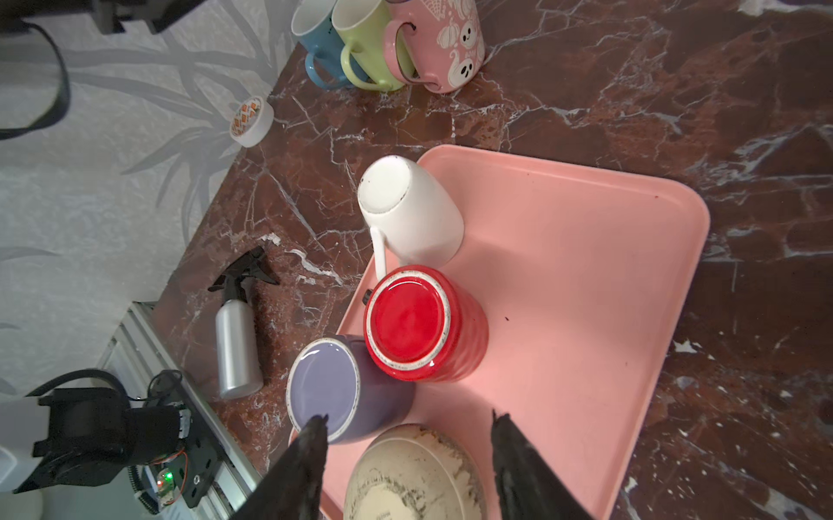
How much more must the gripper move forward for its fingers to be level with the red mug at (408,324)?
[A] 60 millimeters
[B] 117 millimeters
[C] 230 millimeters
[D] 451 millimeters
B
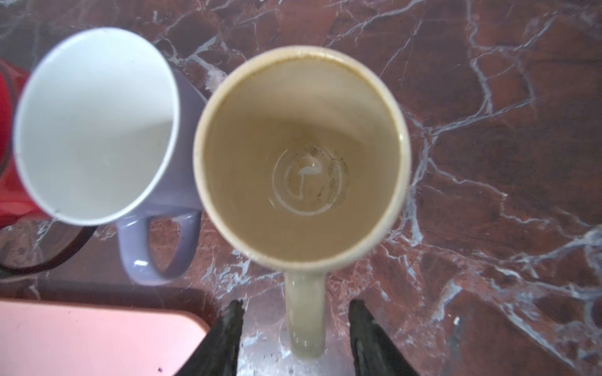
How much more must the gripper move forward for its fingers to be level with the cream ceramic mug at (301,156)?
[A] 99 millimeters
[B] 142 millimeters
A
